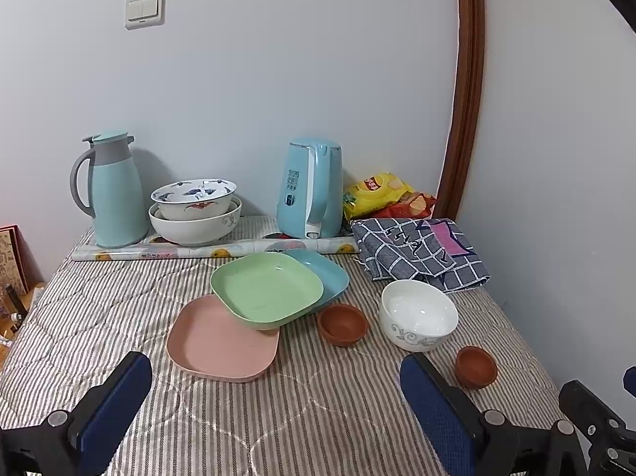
Input: Suppose the white bowl located at [417, 316] moved straight down the image without any sideways drift. Would it end up in the left half of the frame?
Output: no
Input: Would a gripper nudging the pink plate located at [207, 342] straight to the image's vertical midline push it right or left?
Output: right
